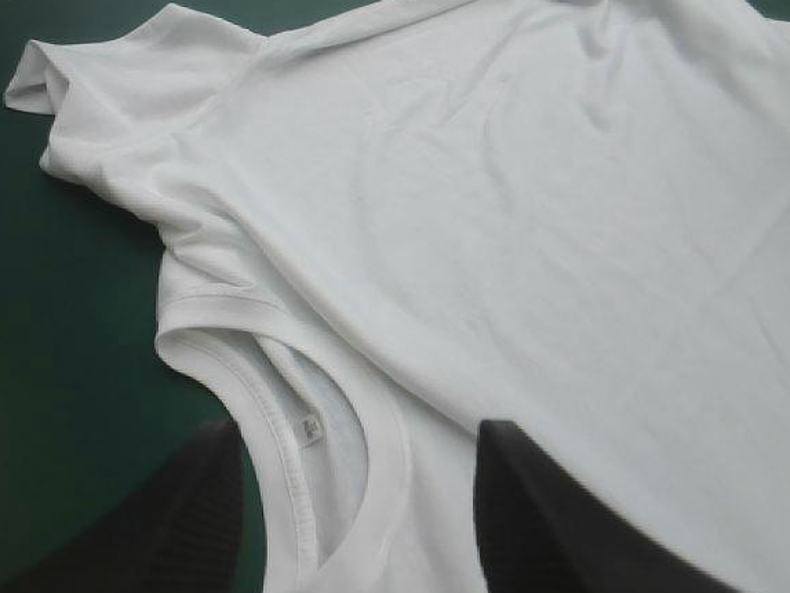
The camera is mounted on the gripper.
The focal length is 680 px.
> From the fingertips, how far forward (along the gripper axis) is the T-shirt at 441,211 (centimeters)? Just the number.
33.8
> Tell me the sideways distance I'd have to cover to line up with the T-shirt at 441,211. In centimeters, please. Just the number. Count left as positive.
-5.9
